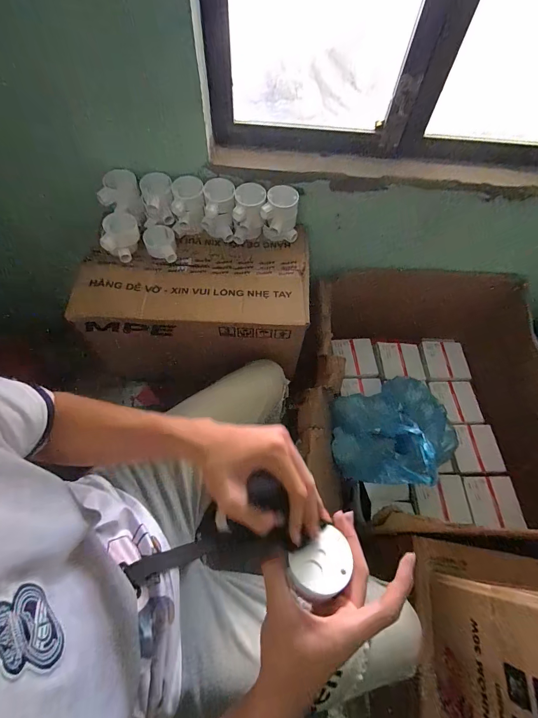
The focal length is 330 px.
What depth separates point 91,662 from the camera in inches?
10.49

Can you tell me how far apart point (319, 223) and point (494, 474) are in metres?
0.738

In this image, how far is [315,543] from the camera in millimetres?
335

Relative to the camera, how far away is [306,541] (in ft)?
1.104

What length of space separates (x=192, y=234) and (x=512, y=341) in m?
0.858

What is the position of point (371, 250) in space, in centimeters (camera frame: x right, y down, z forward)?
(26.4, -27.9, 84.5)

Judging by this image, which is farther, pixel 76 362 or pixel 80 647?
pixel 76 362

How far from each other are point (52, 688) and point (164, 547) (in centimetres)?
25.6

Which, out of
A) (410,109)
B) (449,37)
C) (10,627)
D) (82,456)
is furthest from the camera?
(410,109)

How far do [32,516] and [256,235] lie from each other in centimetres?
64.0

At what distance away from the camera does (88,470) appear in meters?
0.550

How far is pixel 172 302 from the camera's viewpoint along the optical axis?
66.2 cm

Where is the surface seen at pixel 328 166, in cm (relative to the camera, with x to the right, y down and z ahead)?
(12.8, -40.9, 69.9)

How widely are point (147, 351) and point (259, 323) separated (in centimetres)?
25.7

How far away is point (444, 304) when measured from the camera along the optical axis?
36.73 inches

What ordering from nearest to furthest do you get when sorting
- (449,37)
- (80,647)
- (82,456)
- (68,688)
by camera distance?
(68,688) < (80,647) < (82,456) < (449,37)

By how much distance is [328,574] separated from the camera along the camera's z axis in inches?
12.43

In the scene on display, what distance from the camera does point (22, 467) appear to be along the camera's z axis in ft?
0.933

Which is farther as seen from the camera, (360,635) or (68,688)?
(360,635)

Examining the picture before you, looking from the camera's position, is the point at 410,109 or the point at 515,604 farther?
the point at 410,109

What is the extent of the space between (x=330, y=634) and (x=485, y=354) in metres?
0.872

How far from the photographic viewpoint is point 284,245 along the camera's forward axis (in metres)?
0.761

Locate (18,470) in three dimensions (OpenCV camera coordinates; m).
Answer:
(-0.212, 0.094, 0.278)
